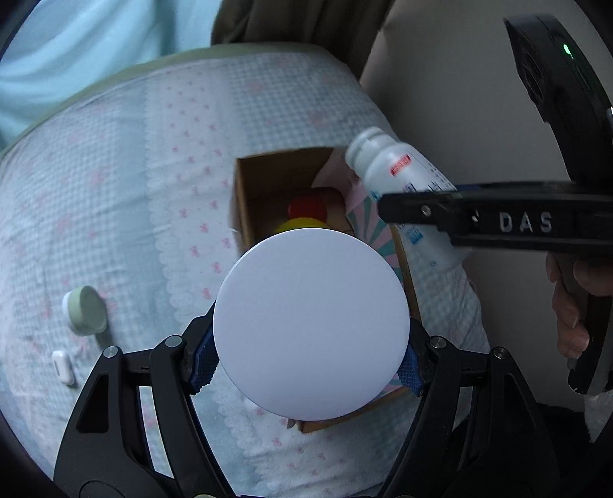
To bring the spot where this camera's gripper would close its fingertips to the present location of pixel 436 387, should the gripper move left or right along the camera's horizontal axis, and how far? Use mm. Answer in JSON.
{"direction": "right", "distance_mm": 37}

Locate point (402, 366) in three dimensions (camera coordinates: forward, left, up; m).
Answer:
(0.074, -0.036, -0.050)

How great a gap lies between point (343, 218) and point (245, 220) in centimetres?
17.5

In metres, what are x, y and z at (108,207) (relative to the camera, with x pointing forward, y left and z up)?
(0.280, 0.319, 0.046)

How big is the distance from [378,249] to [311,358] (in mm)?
253

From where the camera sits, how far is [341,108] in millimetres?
450

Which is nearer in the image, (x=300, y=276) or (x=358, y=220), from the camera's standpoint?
(x=300, y=276)

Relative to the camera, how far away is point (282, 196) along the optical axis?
34.4cm

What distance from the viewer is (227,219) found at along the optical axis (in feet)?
1.08

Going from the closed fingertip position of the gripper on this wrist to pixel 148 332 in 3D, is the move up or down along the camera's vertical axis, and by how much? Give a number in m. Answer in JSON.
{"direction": "down", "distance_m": 0.100}

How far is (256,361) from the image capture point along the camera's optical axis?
0.06 m

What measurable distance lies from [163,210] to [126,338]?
7.93 inches

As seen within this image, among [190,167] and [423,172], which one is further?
[190,167]

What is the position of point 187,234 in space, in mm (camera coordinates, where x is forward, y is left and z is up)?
(307, 170, 1)

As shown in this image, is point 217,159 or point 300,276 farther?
point 217,159

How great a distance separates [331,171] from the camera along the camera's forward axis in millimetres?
325

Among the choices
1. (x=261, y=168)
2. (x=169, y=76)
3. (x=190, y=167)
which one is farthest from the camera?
(x=169, y=76)

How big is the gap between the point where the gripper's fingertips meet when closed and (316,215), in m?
0.19

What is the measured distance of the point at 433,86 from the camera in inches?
18.30

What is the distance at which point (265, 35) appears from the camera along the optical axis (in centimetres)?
48.3

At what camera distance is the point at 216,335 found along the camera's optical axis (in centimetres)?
6.4

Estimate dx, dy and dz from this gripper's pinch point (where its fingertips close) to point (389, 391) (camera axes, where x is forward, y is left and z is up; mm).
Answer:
(82, -93, -142)

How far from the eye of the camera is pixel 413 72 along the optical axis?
1.640 feet

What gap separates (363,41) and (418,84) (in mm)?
230

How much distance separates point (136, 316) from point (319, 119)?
0.46 m

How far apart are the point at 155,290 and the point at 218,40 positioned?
680 mm

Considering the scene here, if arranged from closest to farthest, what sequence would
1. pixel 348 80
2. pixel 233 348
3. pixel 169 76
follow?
pixel 233 348 → pixel 169 76 → pixel 348 80
